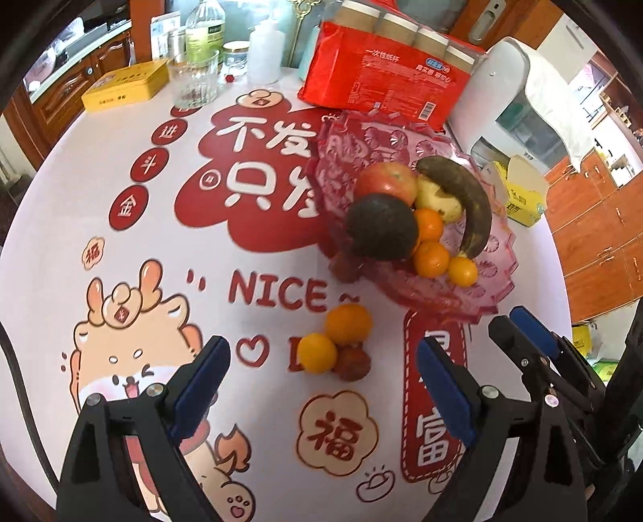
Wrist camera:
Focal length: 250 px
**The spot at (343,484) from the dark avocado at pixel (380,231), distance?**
23.8 cm.

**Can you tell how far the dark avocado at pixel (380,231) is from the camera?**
18.3 cm.

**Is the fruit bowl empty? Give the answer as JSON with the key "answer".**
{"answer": "no"}

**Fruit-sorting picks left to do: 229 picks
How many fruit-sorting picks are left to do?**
229 picks

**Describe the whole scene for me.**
A round table with a white cover printed with red Chinese characters and a cartoon animal holds a pink glass bowl of fruit, with a few more pieces of fruit lying beside it. Behind the bowl are a red package, a yellow box, a drinking glass and some bottles. Two dark gripper arms with blue pads reach in from the bottom, and wooden cabinets stand in the background.

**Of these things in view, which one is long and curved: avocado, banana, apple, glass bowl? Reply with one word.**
Banana

